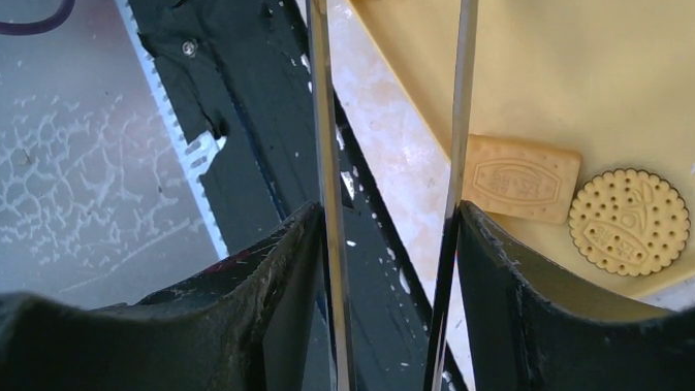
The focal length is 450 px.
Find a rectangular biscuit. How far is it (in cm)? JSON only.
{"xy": [522, 172], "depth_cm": 20.9}
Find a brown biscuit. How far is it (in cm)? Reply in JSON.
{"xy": [628, 216], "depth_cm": 19.9}
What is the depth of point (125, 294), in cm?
35.1
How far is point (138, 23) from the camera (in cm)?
31.8
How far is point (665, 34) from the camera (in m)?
0.193
